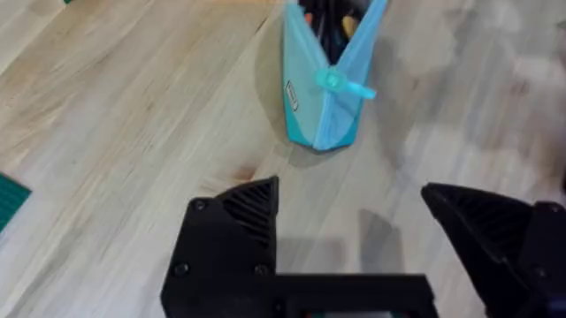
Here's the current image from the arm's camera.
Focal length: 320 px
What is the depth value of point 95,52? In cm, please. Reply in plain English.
39.8 centimeters from the camera.

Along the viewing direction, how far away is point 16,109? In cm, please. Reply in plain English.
Its depth is about 37.1 centimeters.

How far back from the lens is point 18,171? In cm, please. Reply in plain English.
The depth is 34.9 centimeters.

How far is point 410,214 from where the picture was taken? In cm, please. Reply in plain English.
Roughly 35.4 centimeters.

